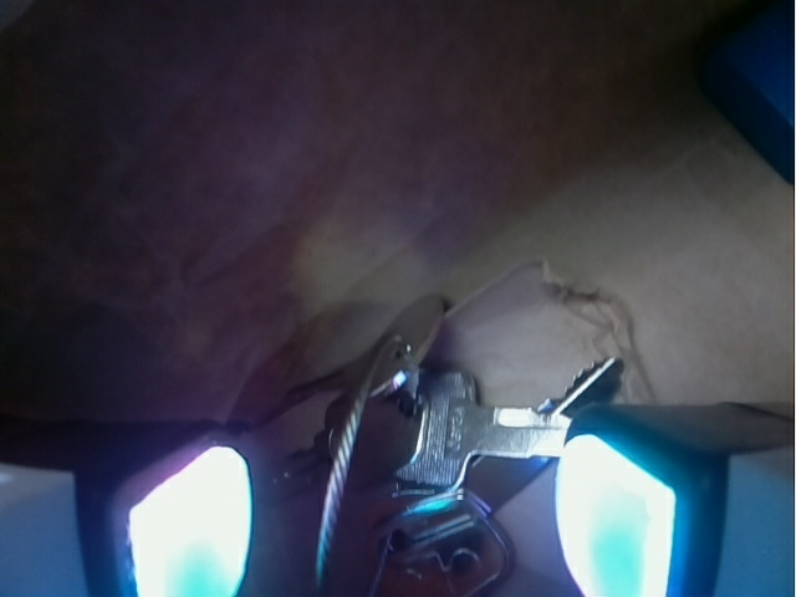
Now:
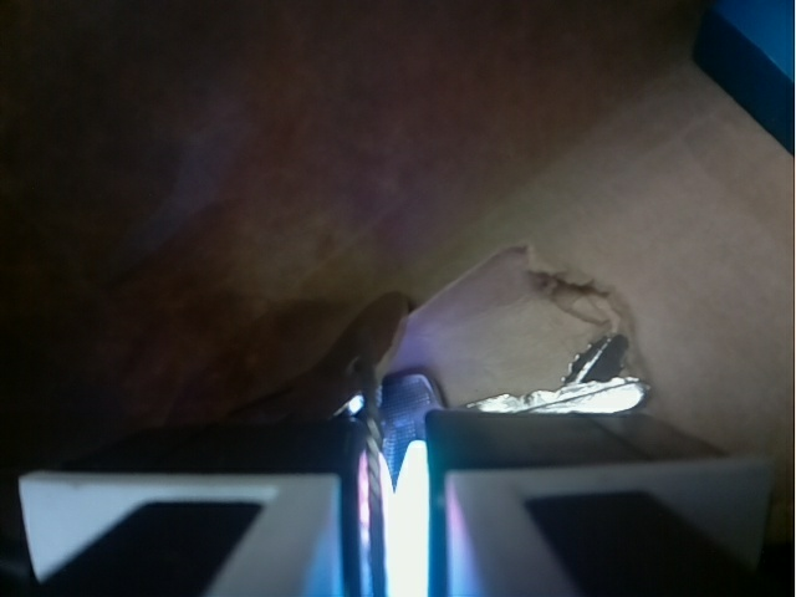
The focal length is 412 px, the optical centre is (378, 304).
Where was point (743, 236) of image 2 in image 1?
[733, 252]
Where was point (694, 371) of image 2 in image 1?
[683, 367]
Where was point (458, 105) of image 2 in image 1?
[486, 135]
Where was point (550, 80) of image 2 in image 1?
[567, 111]
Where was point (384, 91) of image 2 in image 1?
[423, 128]
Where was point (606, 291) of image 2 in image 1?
[609, 299]
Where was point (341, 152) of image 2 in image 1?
[386, 179]
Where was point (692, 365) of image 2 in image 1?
[681, 362]
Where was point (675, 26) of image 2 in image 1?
[683, 59]
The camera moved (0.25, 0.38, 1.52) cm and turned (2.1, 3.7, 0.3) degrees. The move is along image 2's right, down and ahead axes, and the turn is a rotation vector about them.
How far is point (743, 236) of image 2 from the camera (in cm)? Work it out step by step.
Same point in image 1: (733, 252)
Lens distortion: too large to triangulate
Estimated depth: about 6.5 cm
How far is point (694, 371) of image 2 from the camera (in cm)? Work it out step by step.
Same point in image 1: (683, 367)
Lens distortion: too large to triangulate
Estimated depth: about 6.2 cm
